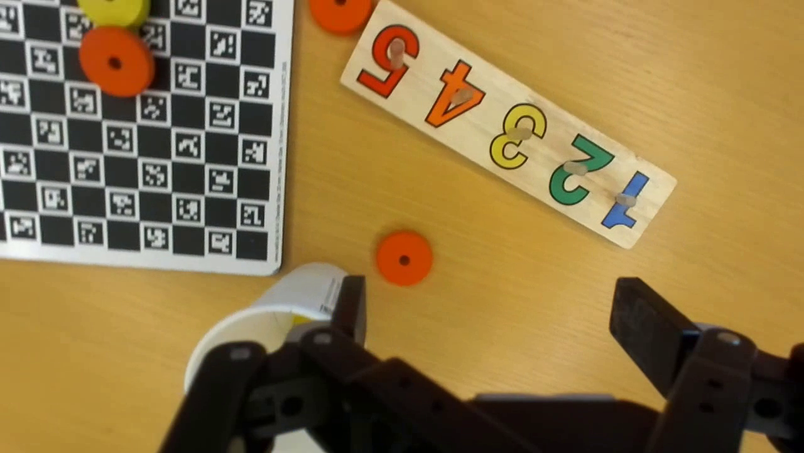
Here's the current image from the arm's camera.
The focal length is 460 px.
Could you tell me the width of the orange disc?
It's about 3.9cm across.

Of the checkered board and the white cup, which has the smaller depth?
That would be the white cup.

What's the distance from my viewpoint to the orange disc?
Depth: 30.5cm.

